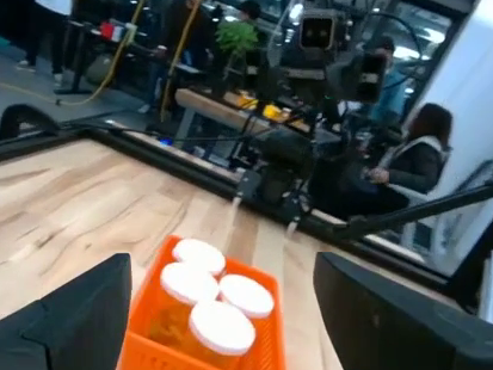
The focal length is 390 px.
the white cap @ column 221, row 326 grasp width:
4.4cm
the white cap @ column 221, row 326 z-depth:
25.5cm
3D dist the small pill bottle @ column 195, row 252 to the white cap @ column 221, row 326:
8.8cm
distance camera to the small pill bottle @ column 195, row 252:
33.2cm
